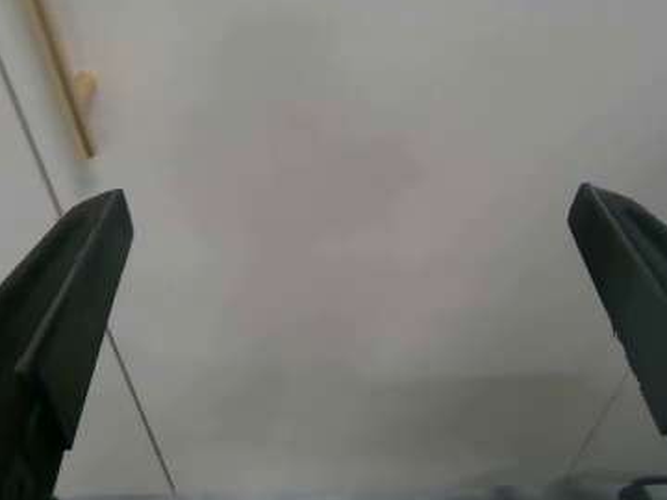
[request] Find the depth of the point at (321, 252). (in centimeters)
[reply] 37.7
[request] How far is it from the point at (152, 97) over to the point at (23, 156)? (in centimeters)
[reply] 8.4
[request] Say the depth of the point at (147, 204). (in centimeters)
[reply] 34.1
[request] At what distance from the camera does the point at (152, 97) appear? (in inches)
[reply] 11.6
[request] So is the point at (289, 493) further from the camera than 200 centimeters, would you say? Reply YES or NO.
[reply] NO
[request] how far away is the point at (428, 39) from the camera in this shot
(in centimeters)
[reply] 28.1
